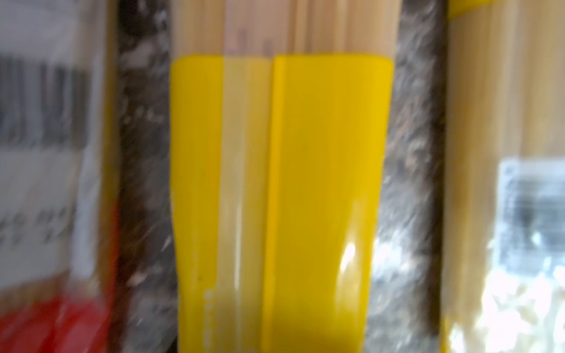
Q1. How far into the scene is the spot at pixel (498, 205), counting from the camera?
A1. 9 centimetres

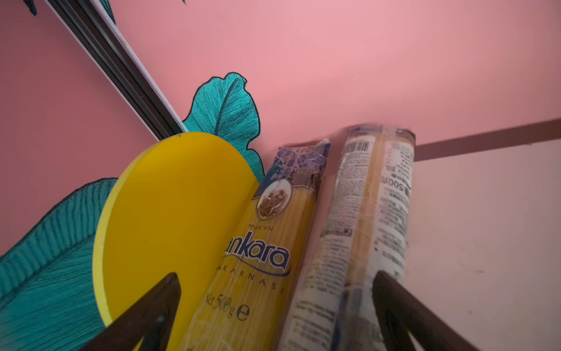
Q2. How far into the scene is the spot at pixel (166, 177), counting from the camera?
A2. 16 centimetres

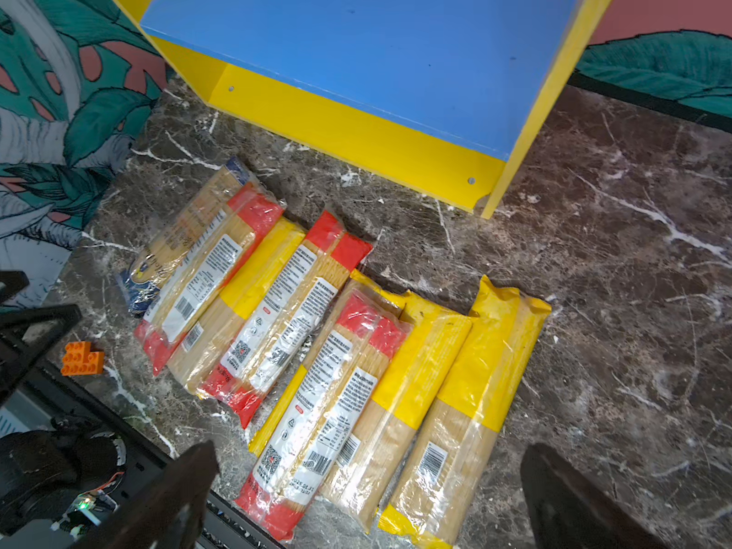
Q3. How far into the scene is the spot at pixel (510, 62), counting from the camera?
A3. 31 centimetres

